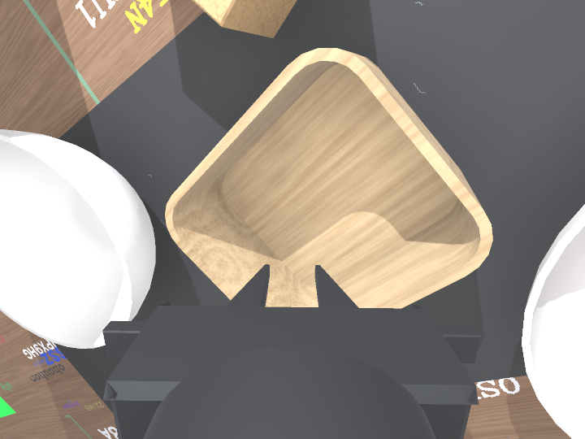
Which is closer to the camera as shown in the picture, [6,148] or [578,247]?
[578,247]

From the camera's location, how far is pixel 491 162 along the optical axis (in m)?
0.169

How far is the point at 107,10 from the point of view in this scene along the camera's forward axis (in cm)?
19.5

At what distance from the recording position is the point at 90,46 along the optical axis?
207mm

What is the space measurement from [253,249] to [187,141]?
3.20 inches

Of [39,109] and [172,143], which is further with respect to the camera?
[39,109]

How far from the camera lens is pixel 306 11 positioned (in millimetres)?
165

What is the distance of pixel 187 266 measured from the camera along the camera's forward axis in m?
0.257

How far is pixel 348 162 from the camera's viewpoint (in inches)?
7.35

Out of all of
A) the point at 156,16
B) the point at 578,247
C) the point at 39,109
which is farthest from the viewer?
the point at 39,109

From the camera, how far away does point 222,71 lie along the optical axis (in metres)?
0.189

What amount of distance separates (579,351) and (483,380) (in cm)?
6.5

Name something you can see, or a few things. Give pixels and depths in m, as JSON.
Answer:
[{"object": "bowl", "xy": [69, 241], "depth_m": 0.270}, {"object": "bin", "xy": [331, 193], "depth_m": 0.197}]

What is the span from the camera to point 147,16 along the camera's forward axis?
0.621 feet

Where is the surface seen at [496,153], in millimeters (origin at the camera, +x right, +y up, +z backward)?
(101, 33, -167)

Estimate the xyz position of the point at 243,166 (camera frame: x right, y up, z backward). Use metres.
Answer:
(-0.030, 0.033, -0.206)

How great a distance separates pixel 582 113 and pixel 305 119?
0.127m

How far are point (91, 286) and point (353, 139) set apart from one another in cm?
23.1
